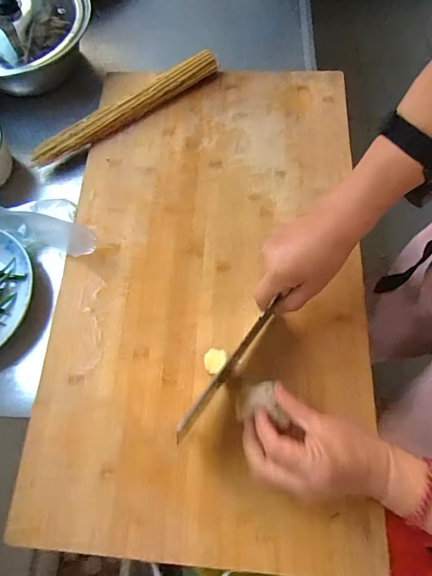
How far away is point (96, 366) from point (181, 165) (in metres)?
0.30

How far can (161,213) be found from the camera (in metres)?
0.54

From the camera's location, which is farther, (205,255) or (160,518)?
(205,255)

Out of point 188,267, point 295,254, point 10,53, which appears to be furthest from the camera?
point 10,53

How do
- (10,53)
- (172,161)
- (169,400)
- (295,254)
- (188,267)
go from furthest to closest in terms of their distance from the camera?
(10,53)
(172,161)
(188,267)
(169,400)
(295,254)

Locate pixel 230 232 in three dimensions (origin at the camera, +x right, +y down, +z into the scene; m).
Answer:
(0.019, -0.076, 0.534)

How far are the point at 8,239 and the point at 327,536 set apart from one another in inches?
20.37

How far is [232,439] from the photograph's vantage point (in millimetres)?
458

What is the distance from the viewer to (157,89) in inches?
22.78

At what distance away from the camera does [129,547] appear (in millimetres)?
427

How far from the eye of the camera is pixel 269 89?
0.60 meters

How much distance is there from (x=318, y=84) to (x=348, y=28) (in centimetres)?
140.8

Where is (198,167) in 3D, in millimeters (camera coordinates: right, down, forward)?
(-27, -176, 566)

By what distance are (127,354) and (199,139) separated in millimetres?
327

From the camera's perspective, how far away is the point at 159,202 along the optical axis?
54.8cm

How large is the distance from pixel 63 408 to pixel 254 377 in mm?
226

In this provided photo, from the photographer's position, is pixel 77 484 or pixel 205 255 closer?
pixel 77 484

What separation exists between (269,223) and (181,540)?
372mm

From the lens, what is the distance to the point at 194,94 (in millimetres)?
599

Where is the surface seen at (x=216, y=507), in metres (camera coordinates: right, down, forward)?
(-0.001, 0.224, 0.437)

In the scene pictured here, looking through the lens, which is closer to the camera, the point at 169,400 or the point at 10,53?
the point at 169,400

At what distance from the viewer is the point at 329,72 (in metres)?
0.60

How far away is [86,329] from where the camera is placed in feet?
1.65
